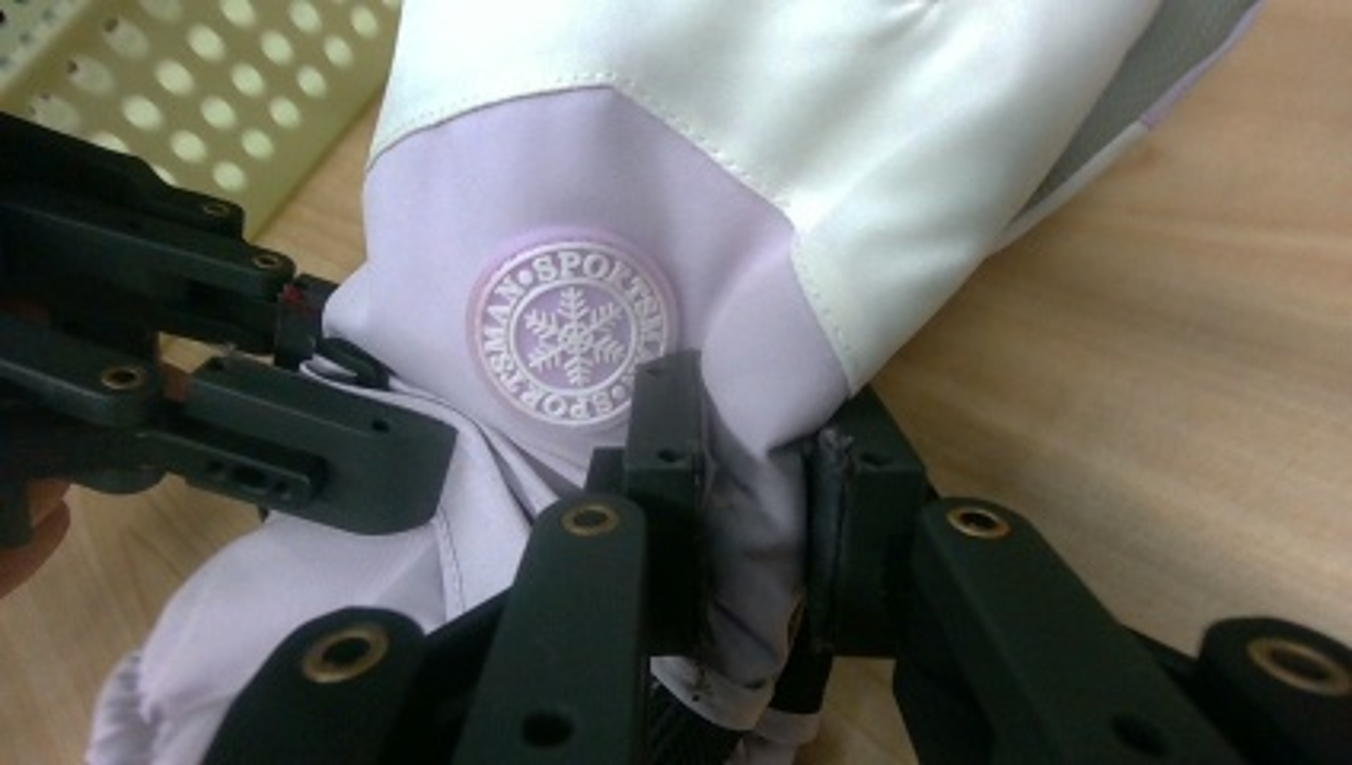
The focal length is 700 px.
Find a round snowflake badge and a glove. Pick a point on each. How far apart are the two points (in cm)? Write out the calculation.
Round snowflake badge: at (569, 323), depth ≈ 9.1 cm
Glove: at (725, 180), depth ≈ 8.4 cm
Difference across the image ≈ 2.6 cm
Depth difference = 9.1 - 8.4 = 0.7 cm
Total distance = sqrt(difference across the image^2 + depth difference^2) = sqrt(2.6^2 + 0.7^2) = 2.7 cm
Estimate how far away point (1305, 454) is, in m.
0.119
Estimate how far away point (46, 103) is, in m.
0.195
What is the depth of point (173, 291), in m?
0.138
